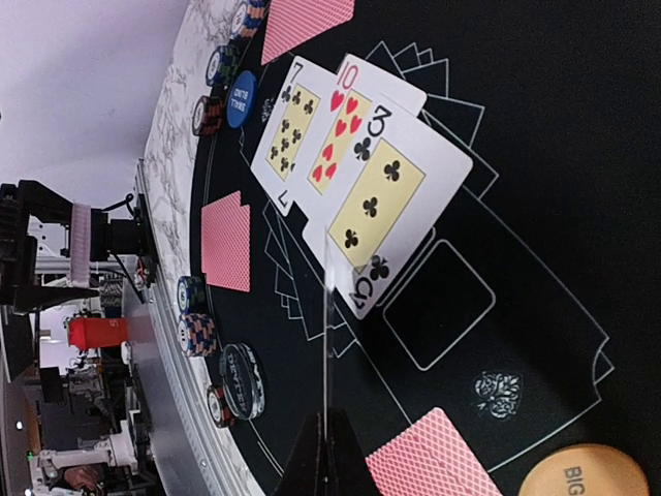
### Compute the depth of the surface at [64, 21] in camera coordinates.
425 mm

### Compute the depth of the surface at [354, 149] in camera coordinates.
168 mm

### Compute the depth of the surface at [374, 164] in camera coordinates.
158 mm

### Compute the depth of the surface at [551, 191] in camera coordinates.
97 mm

### Compute the depth of the surface at [338, 417] in camera coordinates.
85 mm

